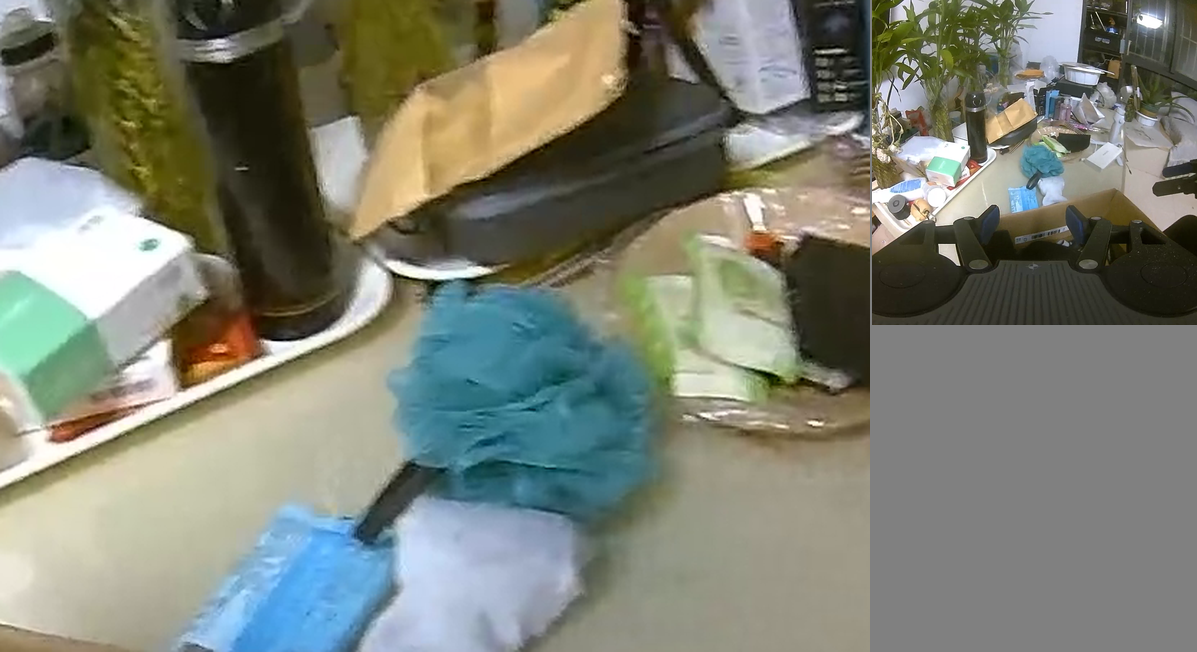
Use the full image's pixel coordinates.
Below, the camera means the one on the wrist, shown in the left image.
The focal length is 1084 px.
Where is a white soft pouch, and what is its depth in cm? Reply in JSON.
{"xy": [480, 586], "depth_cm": 44.0}
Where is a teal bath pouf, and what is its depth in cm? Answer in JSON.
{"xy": [523, 398], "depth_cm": 45.6}
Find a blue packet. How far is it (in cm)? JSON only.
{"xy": [292, 594], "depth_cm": 49.1}
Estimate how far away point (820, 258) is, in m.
0.521
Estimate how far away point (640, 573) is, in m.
0.469
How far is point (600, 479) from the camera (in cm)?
45.5
